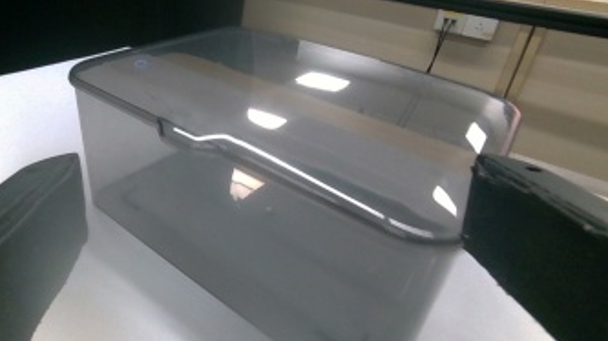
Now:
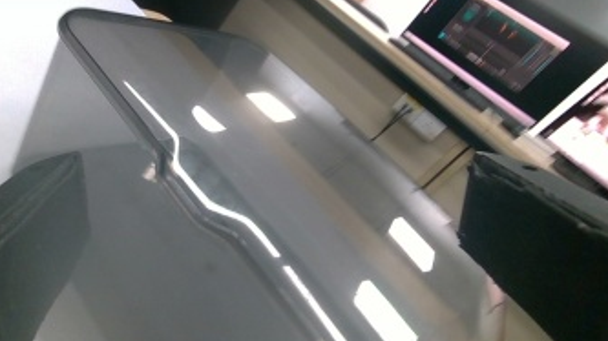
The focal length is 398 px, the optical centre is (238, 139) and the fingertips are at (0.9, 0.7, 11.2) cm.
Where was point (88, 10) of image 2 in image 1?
[85, 61]
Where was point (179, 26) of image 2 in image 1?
[170, 42]
